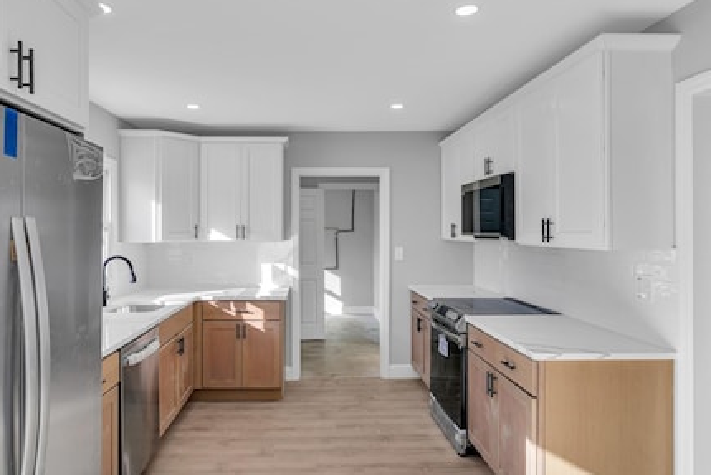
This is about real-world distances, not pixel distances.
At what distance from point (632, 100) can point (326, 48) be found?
60.3 inches

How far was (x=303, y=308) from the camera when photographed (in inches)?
263

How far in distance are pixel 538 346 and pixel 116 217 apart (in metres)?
3.41

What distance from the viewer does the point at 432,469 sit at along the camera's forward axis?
9.93 feet

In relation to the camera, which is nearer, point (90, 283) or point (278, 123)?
point (90, 283)

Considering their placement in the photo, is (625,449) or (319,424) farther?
(319,424)

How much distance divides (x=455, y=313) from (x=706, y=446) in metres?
1.42

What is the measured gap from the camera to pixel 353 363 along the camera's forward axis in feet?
17.9

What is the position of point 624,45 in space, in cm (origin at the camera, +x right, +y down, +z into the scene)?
(124, -90, 230)

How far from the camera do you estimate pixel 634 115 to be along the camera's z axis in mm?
2333

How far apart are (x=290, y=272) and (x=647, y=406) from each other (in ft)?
10.6

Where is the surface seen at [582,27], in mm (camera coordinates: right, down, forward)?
(1123, -1051, 2433)

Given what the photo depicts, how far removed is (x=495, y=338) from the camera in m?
2.79

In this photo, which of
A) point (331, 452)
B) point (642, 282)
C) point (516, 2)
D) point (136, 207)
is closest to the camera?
point (516, 2)

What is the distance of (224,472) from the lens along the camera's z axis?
2.89 meters

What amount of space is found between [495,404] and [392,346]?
2.12 m

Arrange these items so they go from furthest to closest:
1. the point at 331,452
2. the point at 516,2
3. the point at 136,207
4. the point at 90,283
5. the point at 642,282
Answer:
1. the point at 136,207
2. the point at 331,452
3. the point at 642,282
4. the point at 516,2
5. the point at 90,283

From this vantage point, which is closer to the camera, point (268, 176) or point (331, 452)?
point (331, 452)

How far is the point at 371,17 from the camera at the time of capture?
7.24ft

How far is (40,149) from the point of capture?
1.34 metres

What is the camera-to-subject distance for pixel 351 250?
838 cm

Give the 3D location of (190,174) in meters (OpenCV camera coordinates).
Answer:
(-1.58, -0.60, 4.35)

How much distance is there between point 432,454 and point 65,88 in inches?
118
